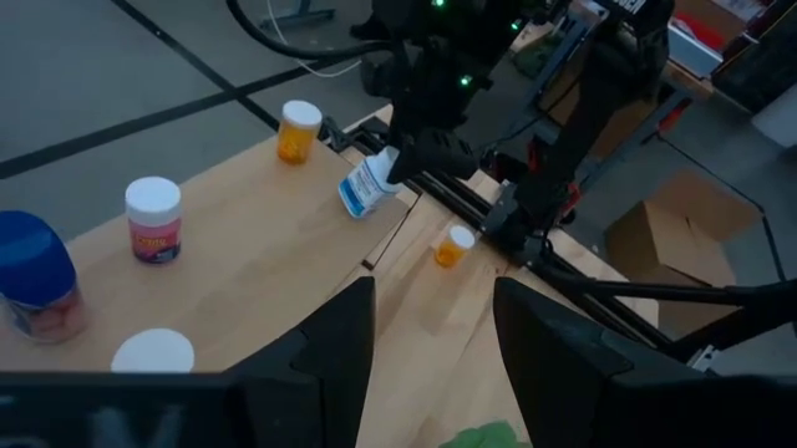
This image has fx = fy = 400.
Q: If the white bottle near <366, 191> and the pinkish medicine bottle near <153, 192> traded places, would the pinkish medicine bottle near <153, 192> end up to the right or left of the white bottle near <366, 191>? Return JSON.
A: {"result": "right"}
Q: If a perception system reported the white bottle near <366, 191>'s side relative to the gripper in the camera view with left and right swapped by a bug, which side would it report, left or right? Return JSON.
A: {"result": "right"}
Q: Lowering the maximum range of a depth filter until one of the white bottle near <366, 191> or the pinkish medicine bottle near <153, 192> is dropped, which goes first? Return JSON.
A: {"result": "the white bottle"}
